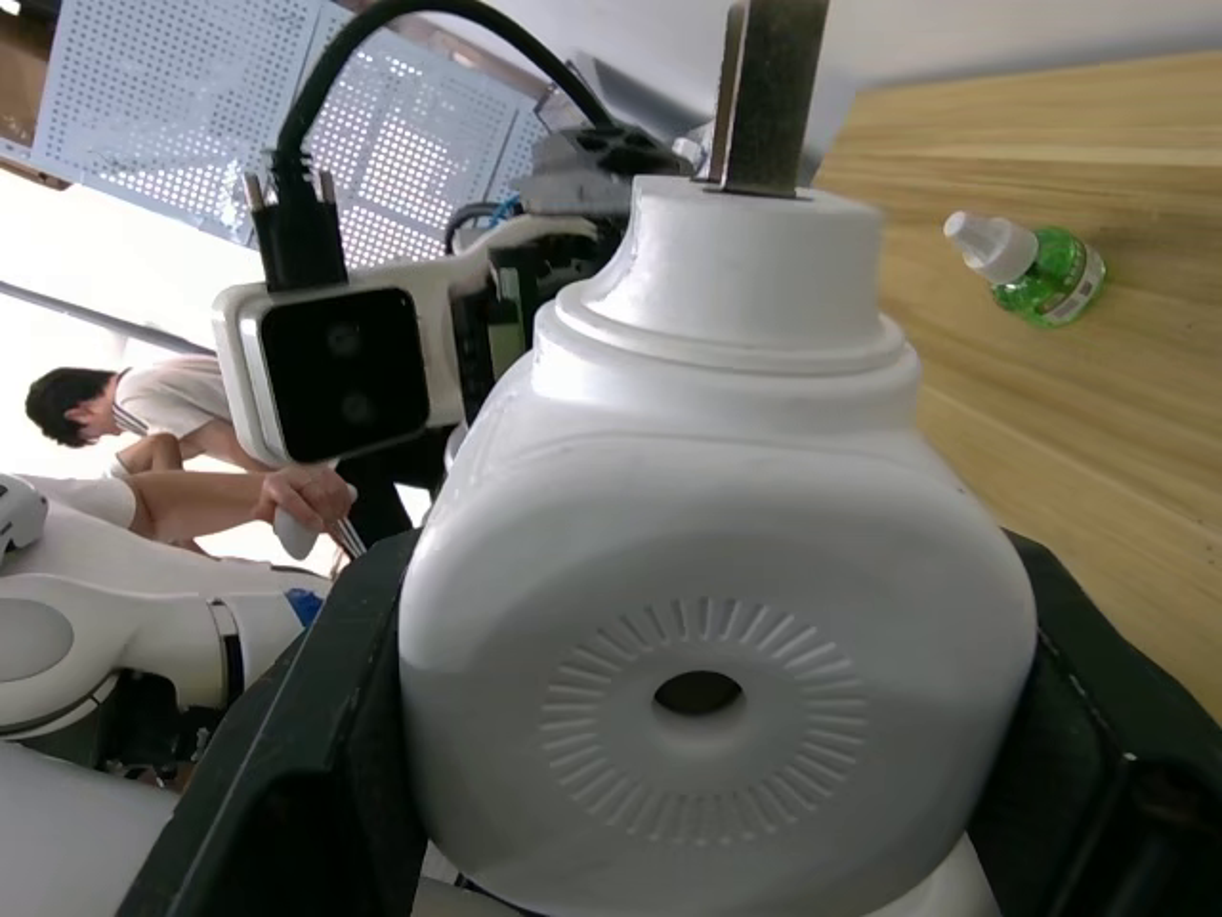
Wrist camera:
The spare bottle is roughly 3.9 cm across.
At its longest, the spare bottle measures roughly 7.8 cm.
